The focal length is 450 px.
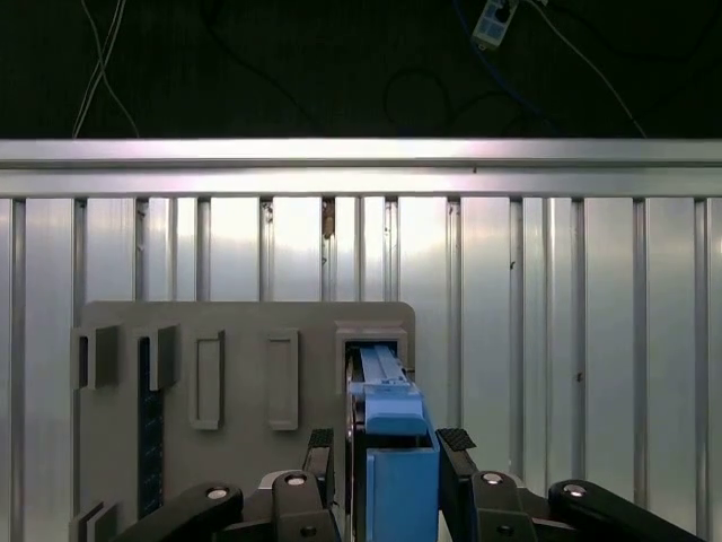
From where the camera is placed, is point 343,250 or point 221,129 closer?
point 343,250

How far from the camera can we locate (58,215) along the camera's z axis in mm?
285

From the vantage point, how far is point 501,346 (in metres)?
0.285

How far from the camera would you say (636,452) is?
0.932ft

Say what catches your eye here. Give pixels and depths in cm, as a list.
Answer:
- disk (402, 486): 12.3 cm

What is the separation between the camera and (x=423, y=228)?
28.6cm

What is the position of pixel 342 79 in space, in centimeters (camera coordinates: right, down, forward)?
(-4.0, -49.1, 111.6)

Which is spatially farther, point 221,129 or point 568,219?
point 221,129

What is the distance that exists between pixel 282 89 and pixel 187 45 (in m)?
0.270

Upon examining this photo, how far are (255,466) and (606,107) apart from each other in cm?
120.6

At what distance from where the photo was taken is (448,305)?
11.27 inches

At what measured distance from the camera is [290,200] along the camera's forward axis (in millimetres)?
286

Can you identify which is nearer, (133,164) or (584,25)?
(133,164)

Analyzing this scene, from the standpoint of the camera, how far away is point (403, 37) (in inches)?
43.89

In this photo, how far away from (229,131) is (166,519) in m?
1.141

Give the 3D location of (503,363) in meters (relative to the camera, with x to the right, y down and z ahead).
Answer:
(0.092, 0.055, 0.284)

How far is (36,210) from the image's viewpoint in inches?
11.23

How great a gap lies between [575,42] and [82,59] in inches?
49.30
